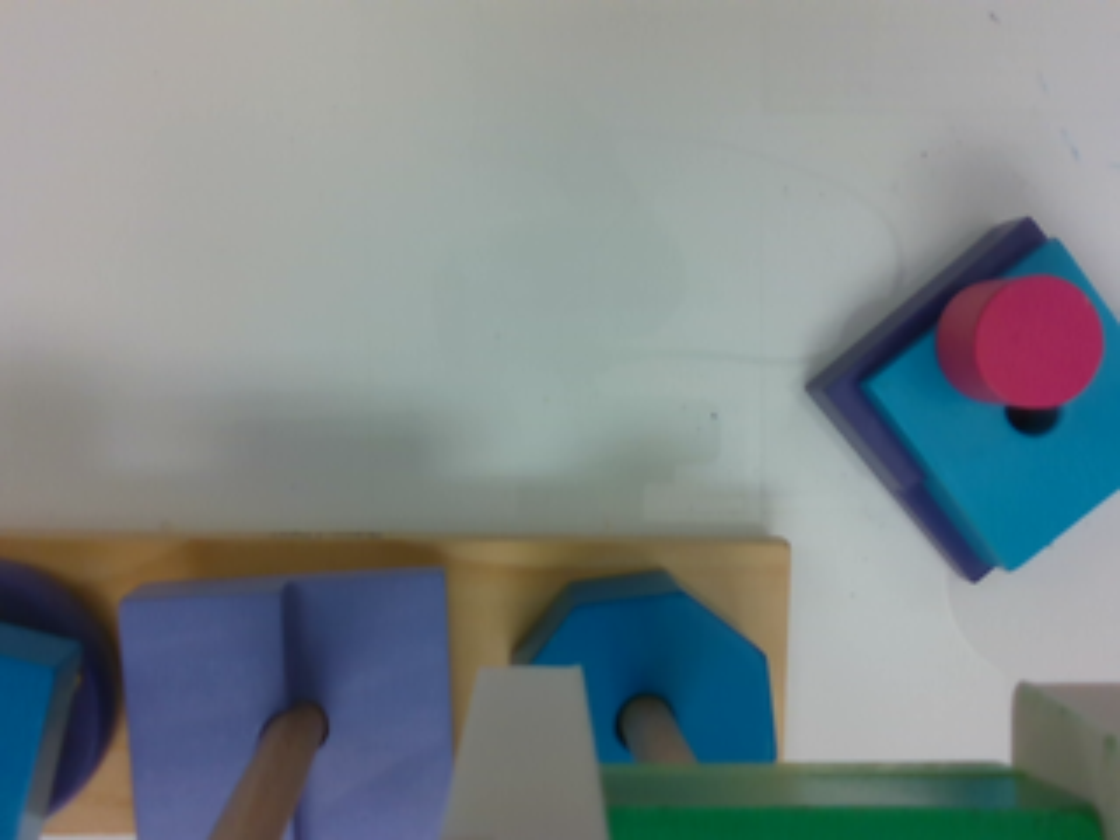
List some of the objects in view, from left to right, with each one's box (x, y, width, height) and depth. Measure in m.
purple round block: [0, 560, 119, 252]; 0.290 m
blue square block: [0, 623, 80, 217]; 0.255 m
wooden peg board: [0, 536, 791, 297]; 0.319 m
purple square block: [119, 570, 333, 270]; 0.275 m
blue hexagonal block: [514, 570, 263, 193]; 0.292 m
purple square block: [805, 217, 241, 364]; 0.321 m
blue square block: [864, 242, 256, 328]; 0.314 m
red cylinder: [934, 276, 168, 134]; 0.285 m

